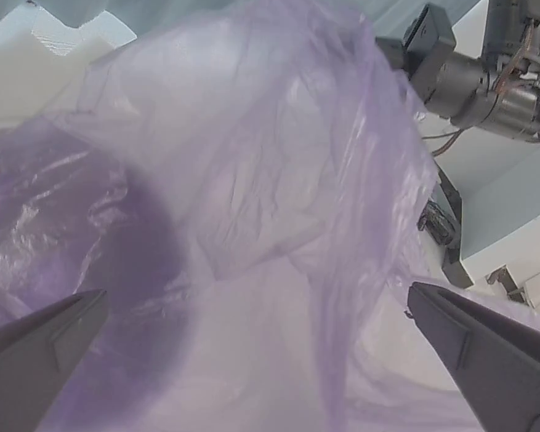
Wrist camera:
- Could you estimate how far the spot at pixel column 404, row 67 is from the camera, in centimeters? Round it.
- About 20 centimeters
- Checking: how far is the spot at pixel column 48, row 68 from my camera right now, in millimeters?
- About 477 millimeters
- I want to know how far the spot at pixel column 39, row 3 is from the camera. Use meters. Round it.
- About 0.46 meters
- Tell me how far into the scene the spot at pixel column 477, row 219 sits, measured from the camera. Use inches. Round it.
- About 61 inches
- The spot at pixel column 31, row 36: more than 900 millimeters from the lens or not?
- Nope
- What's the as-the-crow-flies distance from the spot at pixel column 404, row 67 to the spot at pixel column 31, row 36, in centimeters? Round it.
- About 69 centimeters
